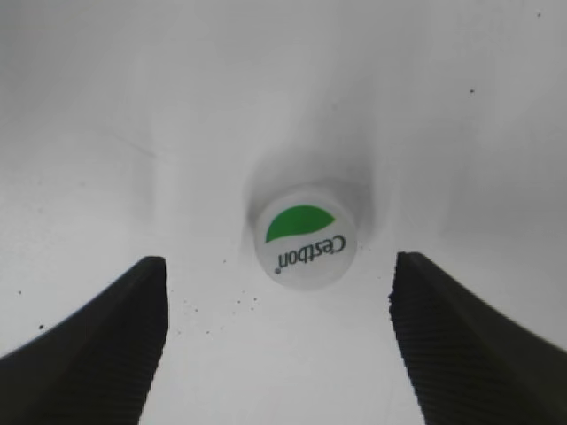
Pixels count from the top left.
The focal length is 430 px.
Are my fingertips within 0.028 meters of the white cap? Format: JSON
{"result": true}
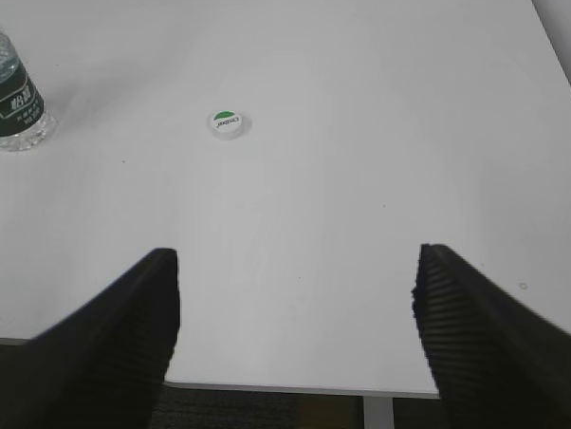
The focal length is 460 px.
Are my fingertips within 0.8 meters of the cap near column 227, row 123? Format: JSON
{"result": true}
